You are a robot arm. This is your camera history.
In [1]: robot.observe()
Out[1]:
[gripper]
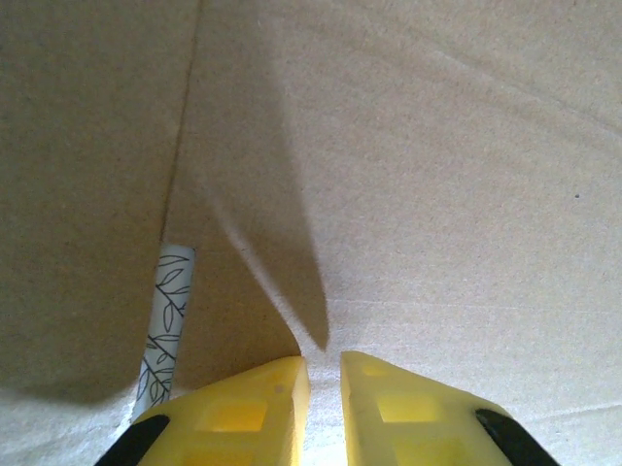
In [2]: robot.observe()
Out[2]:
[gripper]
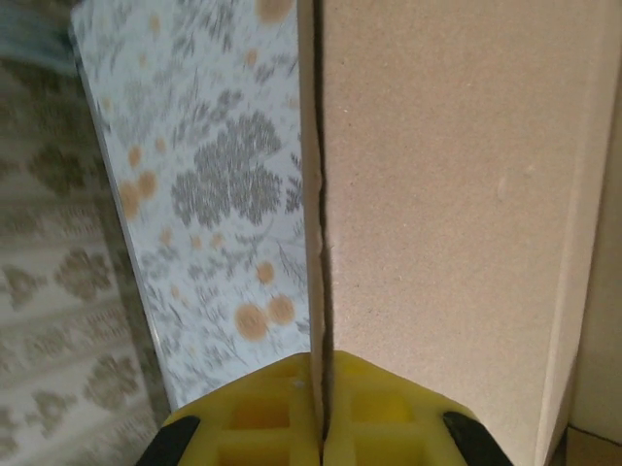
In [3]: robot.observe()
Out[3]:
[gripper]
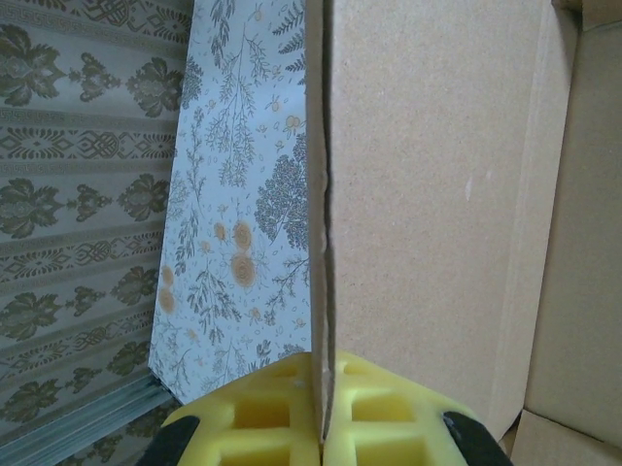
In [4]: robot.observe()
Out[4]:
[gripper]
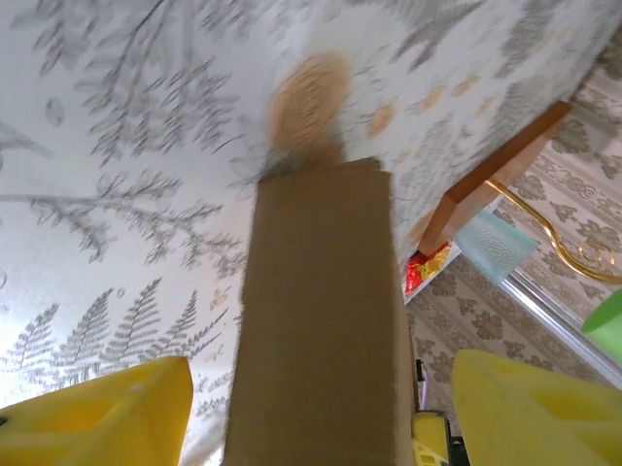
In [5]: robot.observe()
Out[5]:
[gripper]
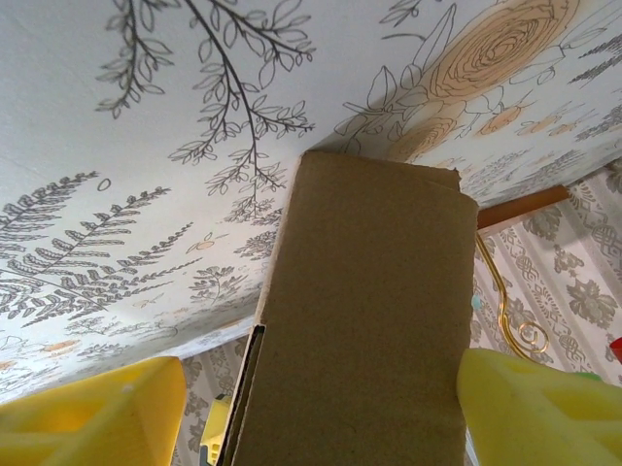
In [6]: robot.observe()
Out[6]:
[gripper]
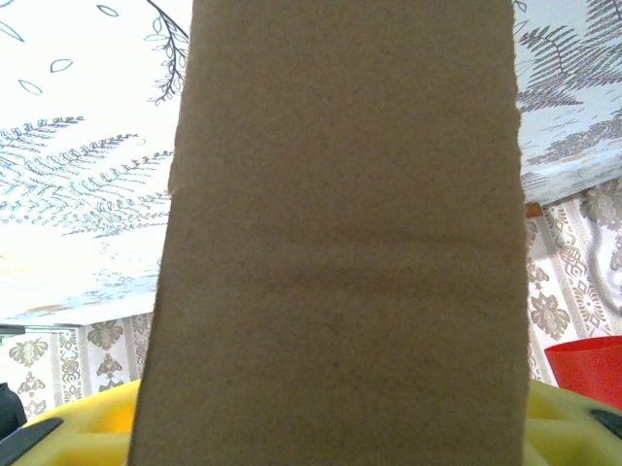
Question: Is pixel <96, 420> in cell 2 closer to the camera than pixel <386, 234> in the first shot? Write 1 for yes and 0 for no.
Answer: 0

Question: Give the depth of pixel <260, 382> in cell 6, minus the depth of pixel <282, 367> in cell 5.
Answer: -3.2 cm

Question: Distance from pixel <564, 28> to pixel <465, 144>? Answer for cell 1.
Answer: 3.9 cm

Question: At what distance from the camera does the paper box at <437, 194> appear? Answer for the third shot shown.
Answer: 15.2 cm

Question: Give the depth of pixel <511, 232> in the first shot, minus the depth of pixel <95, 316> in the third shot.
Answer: -41.2 cm

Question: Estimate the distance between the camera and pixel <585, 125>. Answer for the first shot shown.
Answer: 11.0 cm

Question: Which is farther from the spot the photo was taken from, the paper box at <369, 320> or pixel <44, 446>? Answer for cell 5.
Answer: The paper box at <369, 320>

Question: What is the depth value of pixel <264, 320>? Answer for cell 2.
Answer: 37.5 cm

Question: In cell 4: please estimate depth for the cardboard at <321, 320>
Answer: 12.1 cm

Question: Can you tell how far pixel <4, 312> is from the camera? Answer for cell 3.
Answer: 42.5 cm

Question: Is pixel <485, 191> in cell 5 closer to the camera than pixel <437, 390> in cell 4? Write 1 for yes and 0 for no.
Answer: 1

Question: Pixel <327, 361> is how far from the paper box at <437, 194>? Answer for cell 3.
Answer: 10.2 cm

